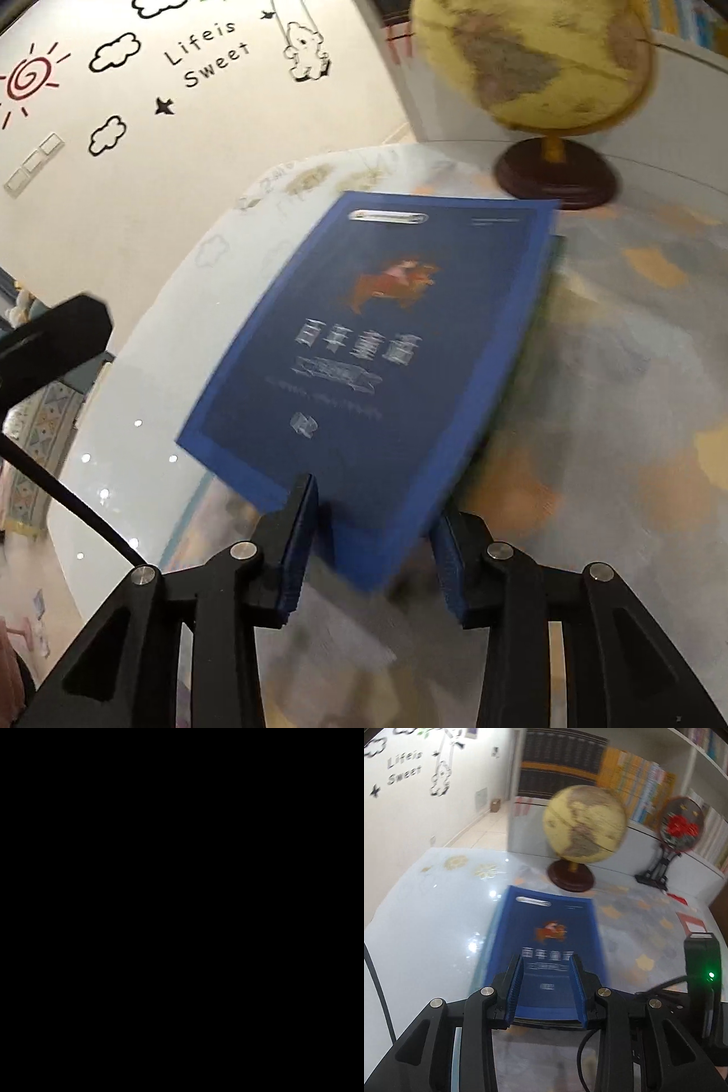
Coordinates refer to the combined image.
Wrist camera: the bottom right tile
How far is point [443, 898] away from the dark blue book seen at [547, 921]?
That's roughly 266 millimetres.
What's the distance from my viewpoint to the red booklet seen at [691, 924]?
444 millimetres from the camera.
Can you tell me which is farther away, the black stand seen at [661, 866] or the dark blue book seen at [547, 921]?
I'd go with the black stand.
